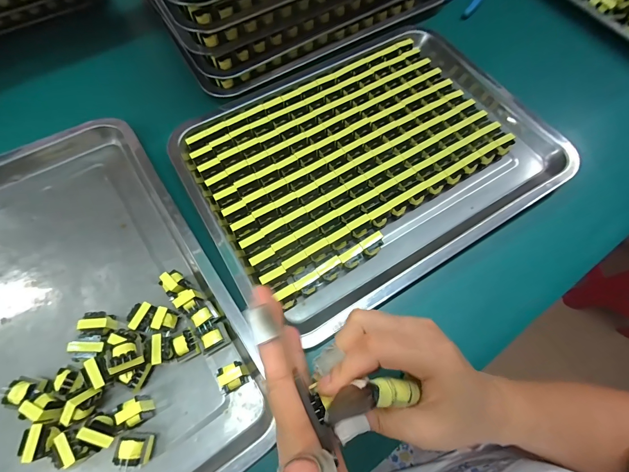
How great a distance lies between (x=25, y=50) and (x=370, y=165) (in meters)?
0.55

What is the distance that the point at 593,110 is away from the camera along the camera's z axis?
466 millimetres

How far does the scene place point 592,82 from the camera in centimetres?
45.9

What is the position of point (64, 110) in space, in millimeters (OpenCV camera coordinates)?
(-417, -209, 514)

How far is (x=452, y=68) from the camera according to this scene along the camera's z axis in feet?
1.40

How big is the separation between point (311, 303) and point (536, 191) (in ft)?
0.86

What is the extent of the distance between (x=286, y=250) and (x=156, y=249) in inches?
5.45

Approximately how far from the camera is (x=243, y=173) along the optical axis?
13.02 inches

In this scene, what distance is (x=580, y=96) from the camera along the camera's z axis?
480 mm

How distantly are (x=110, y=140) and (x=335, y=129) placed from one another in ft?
0.85

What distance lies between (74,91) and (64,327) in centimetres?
43.6

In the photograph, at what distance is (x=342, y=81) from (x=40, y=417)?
1.440ft

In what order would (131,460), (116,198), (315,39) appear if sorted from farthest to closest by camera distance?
(315,39) > (116,198) > (131,460)

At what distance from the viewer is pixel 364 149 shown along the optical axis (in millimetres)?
343

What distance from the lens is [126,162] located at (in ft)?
1.16

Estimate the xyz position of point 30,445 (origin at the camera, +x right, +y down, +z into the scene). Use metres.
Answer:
(-0.210, 0.155, 0.229)

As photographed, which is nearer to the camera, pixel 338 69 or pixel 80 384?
pixel 80 384

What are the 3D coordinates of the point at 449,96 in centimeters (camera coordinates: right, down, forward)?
(16.3, -16.9, 37.5)

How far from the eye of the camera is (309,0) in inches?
15.03

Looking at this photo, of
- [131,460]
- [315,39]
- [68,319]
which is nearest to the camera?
[131,460]

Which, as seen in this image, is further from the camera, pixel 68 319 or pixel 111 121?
pixel 111 121

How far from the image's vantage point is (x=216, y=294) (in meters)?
0.28

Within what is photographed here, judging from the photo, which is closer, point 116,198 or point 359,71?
point 116,198
